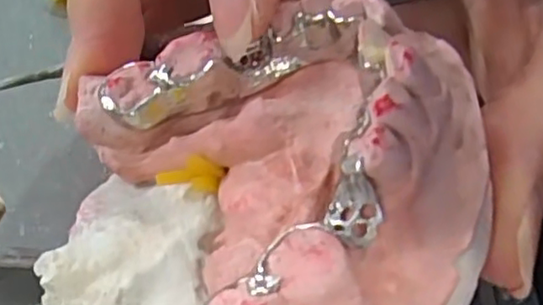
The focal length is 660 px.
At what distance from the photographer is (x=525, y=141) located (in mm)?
110

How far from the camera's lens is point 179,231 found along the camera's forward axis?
104 millimetres

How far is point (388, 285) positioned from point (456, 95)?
0.032 meters

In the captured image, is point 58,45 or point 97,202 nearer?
point 97,202

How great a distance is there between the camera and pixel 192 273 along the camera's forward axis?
10.1cm

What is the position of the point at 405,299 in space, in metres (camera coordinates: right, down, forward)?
(0.016, 0.019, 0.088)

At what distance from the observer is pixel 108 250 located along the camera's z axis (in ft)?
0.326

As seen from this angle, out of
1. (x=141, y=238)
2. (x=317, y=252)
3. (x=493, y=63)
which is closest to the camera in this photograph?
(x=317, y=252)

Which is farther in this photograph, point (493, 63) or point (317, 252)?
point (493, 63)

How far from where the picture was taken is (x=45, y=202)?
147 millimetres

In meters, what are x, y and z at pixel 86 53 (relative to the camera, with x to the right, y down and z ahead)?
(-0.032, -0.018, 0.113)

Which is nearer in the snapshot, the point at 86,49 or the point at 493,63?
the point at 86,49

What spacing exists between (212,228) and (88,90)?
3.2 cm

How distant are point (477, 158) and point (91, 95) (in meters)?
0.060

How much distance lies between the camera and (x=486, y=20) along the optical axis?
145 mm

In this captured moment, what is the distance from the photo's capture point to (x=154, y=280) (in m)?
0.099

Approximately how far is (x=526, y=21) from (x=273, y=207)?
7.2 cm

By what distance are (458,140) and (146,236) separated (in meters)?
0.048

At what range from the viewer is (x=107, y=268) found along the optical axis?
0.323 ft

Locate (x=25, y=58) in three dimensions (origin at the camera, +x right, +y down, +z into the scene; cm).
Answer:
(-6.3, -2.5, 16.3)

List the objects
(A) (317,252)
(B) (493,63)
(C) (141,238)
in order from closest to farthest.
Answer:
(A) (317,252), (C) (141,238), (B) (493,63)

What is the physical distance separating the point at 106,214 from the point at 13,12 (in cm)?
8.9

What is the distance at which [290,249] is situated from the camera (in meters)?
0.083
